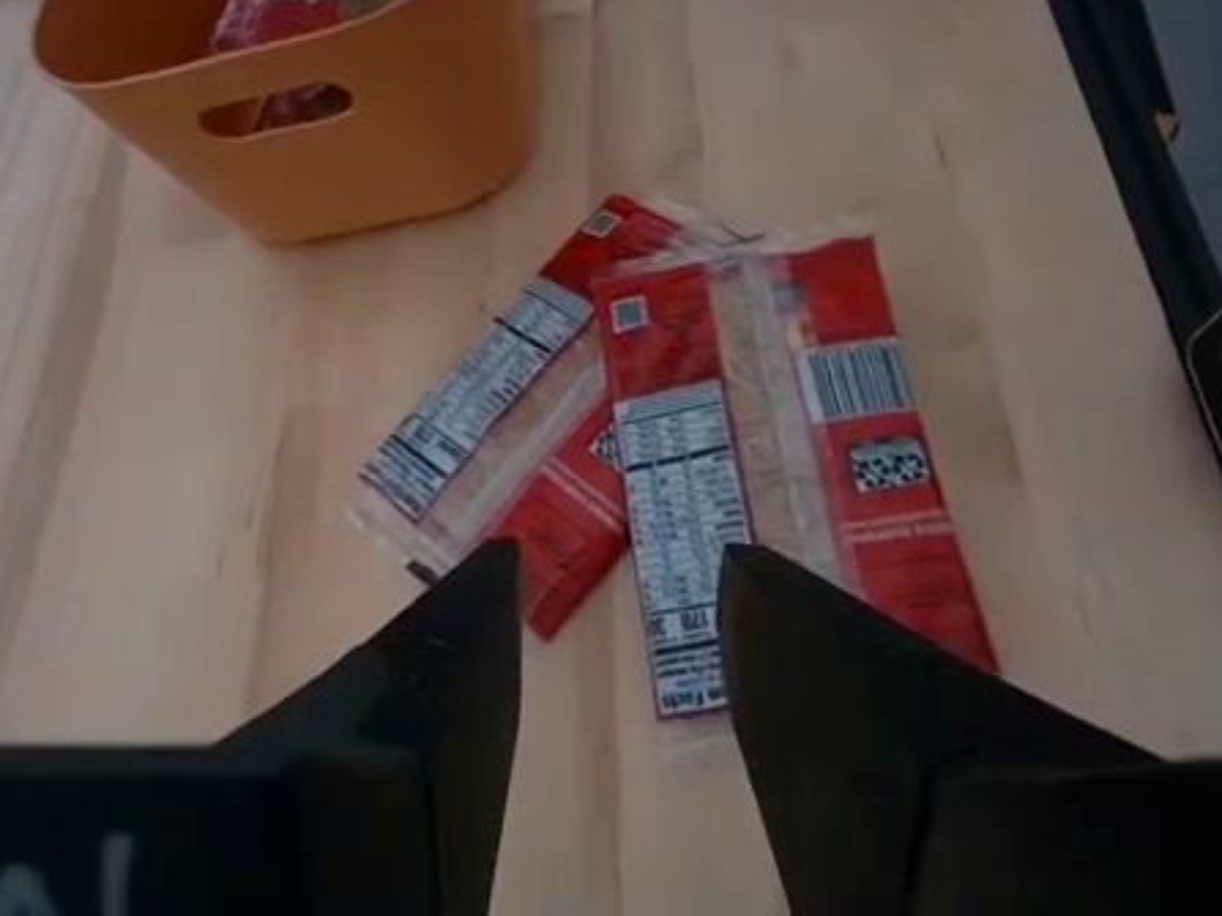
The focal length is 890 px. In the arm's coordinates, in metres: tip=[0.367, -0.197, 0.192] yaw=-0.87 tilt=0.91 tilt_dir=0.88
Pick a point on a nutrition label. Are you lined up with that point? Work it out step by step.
Nutrition label: pixel (676, 447)
Spot straight below the gripper: (724, 808)
Gap right in the picture: about -0.005 m
Gap up in the picture: about 0.112 m
Picture right, in the arm's axes = (cos(yaw), sin(yaw)) = (cos(-0.87), sin(-0.87)) = (0.645, -0.764)
Picture up, in the arm's axes = (-sin(yaw), cos(yaw)) = (0.764, 0.645)
Move = gap right * picture right + gap up * picture up = -0.005 * (0.645, -0.764) + 0.112 * (0.764, 0.645) = (0.082, 0.076) m
Target = tip + move = (0.367, -0.197) + (0.082, 0.076) = (0.449, -0.121) m
Distance to move = sqrt(0.082^2 + 0.076^2) = 0.112 m
Lined up (within 0.02 m)? 0.112 >= 0.02, so no
